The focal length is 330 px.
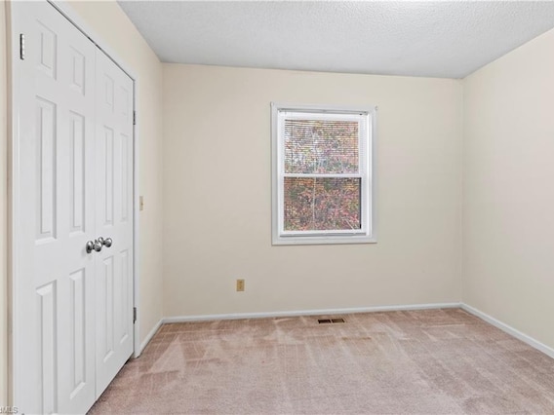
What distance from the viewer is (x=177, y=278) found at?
10.4ft

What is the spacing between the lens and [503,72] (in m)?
2.83

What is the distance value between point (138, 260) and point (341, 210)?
1985 mm

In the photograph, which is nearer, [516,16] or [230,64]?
[516,16]

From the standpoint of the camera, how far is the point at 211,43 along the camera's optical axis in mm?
2682

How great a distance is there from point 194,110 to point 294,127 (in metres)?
0.97

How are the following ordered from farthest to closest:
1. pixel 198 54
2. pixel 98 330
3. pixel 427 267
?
pixel 427 267 → pixel 198 54 → pixel 98 330

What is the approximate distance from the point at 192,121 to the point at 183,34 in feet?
2.58

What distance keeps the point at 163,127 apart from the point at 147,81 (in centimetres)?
48

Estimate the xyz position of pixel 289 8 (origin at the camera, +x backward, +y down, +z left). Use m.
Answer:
(-2.16, -1.31, -0.08)

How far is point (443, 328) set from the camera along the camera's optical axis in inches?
115

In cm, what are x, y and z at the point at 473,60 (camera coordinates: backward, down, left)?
(-295, -135, -180)

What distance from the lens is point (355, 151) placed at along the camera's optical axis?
3.40m

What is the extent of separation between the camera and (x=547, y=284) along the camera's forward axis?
2.44 metres

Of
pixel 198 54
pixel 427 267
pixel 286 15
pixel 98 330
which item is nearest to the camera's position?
pixel 98 330

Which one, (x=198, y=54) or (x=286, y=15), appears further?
(x=198, y=54)

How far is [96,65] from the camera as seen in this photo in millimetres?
1863

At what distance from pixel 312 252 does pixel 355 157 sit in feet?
3.56

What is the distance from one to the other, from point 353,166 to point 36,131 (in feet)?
8.84

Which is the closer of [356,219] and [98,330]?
[98,330]

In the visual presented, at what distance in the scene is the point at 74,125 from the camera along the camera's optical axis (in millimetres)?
1648

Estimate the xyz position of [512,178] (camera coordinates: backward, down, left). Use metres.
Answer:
(-2.75, -0.25, -2.02)

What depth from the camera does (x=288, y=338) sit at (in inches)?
109
